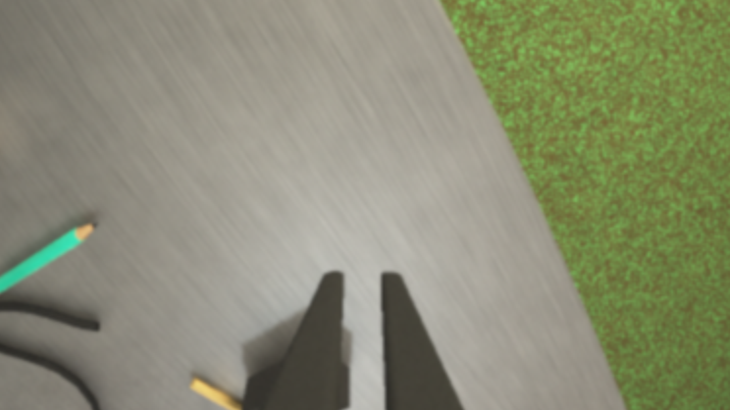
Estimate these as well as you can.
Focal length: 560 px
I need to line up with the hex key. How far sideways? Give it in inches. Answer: Left 3 in.
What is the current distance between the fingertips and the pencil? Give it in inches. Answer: 8 in.
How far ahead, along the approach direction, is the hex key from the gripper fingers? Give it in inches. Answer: 3 in.
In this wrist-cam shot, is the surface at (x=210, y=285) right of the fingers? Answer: No.
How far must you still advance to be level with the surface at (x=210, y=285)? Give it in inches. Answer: 3 in.
